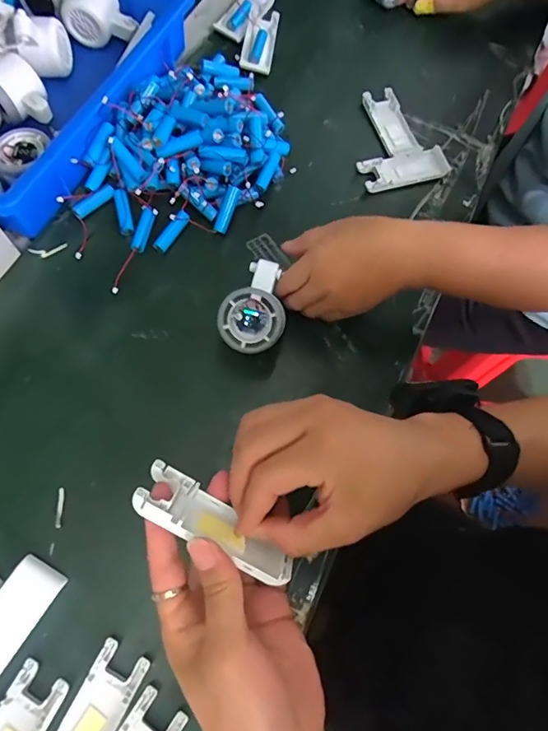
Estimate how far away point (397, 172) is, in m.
0.520
